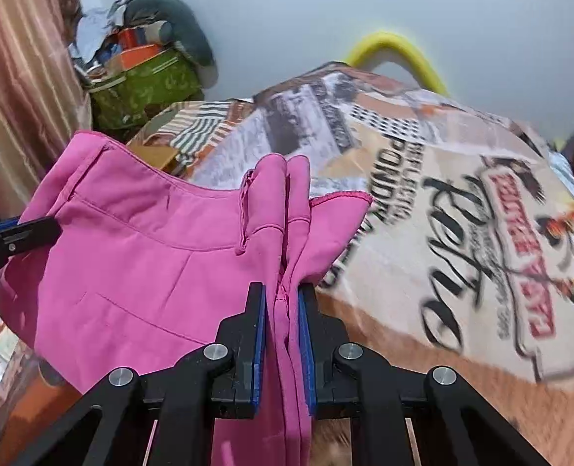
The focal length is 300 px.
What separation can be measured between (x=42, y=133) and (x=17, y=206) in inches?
15.64

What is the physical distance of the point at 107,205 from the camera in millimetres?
168

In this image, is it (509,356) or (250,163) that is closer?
(509,356)

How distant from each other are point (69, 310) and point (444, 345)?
296 millimetres

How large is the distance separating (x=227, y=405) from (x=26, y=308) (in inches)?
7.30

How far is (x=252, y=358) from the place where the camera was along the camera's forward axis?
76mm

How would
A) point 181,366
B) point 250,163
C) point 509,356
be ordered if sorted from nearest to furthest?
point 181,366 → point 509,356 → point 250,163

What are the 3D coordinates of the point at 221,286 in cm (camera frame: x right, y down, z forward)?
(-3.3, 2.7, 15.0)

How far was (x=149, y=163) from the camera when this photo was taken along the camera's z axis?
2.241ft

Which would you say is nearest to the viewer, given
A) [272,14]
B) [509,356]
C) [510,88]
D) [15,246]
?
[15,246]

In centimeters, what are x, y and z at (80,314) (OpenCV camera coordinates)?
(-11.7, 4.8, 14.0)

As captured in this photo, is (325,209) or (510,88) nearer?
(325,209)

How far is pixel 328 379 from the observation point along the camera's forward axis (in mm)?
70

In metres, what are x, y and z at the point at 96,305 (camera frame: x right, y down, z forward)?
(-0.107, 0.043, 0.145)

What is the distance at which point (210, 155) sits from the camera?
0.581 metres

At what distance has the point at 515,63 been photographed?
32.53 inches

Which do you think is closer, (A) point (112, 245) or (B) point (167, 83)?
(A) point (112, 245)

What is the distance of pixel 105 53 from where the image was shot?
119.0 centimetres

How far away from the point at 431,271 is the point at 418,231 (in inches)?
2.26

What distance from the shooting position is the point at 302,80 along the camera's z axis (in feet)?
1.895

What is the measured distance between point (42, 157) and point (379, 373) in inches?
68.24

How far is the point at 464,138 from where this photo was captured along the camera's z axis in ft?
1.398

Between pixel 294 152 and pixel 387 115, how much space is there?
0.177 metres
